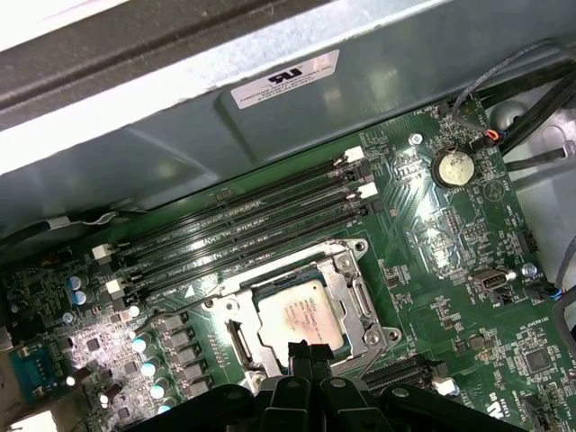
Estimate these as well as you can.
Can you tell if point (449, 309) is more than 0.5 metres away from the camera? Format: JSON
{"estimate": false}
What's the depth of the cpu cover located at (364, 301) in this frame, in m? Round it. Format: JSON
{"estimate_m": 0.20}
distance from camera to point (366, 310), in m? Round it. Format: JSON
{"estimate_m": 0.20}
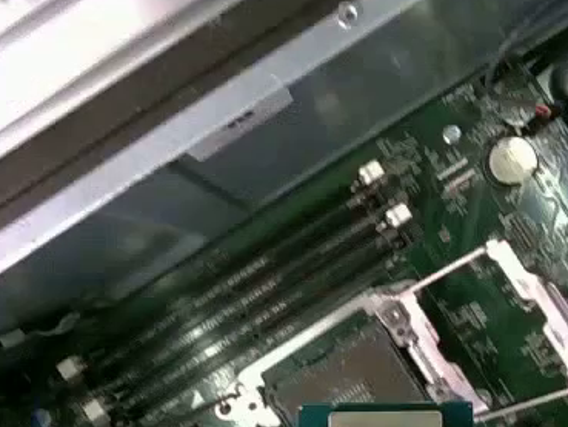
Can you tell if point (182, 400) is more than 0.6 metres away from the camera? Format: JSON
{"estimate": false}
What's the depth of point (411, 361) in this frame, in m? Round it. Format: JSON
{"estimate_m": 0.25}
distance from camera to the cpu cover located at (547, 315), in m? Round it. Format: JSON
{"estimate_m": 0.25}
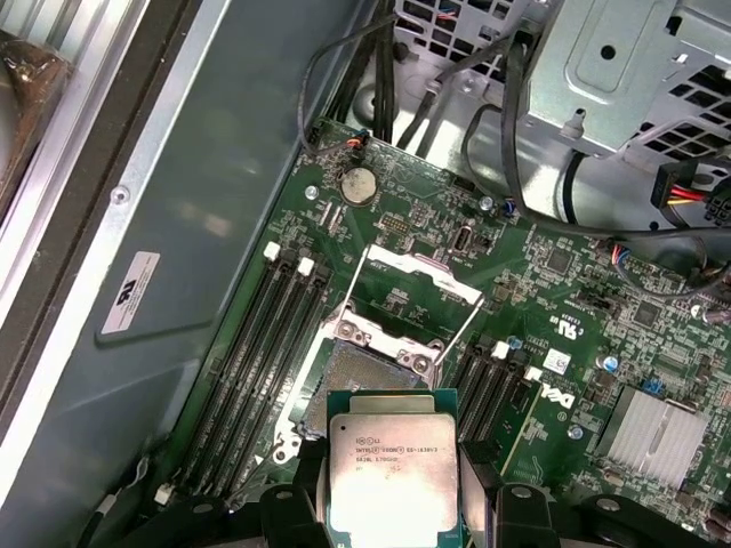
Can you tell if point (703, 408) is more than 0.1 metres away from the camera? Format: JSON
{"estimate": true}
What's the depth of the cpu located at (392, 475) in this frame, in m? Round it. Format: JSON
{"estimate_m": 0.15}
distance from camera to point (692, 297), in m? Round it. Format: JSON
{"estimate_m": 0.26}
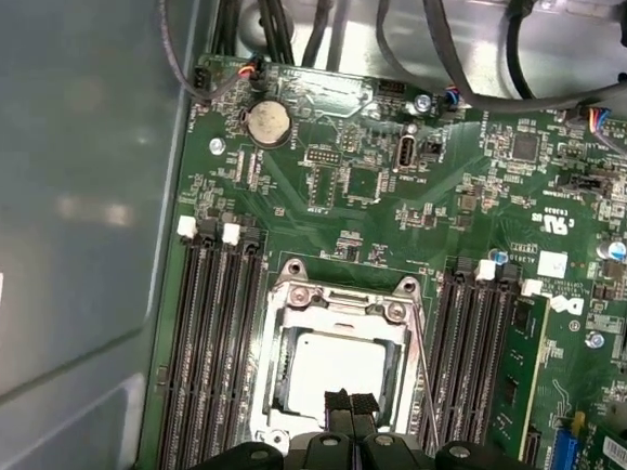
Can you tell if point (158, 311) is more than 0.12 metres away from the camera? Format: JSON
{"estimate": true}
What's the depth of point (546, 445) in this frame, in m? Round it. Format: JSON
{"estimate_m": 0.20}
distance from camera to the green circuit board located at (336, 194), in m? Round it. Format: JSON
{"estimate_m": 0.21}
